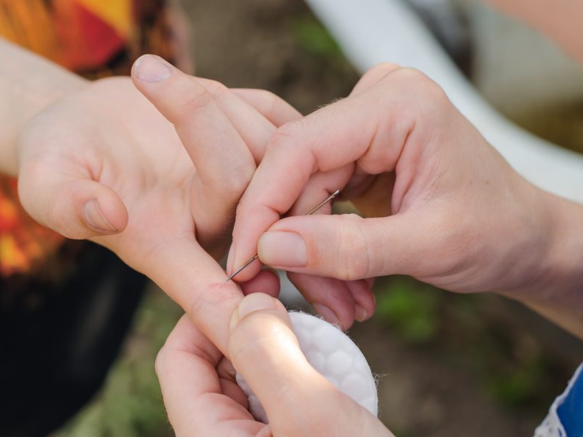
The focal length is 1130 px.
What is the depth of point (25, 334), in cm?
36.0
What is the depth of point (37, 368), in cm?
36.6
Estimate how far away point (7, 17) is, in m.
0.340
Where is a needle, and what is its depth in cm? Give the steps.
Location: (309, 214)
Opposite edges: (223, 282), (338, 191)
Apparent size = √((338 - 223)² + (282 - 191)²) = 147 px
True size ≈ 3.8 cm
Depth = focal length · true size / apparent size = 1130 · 3.8 / 147 = 29.2 cm
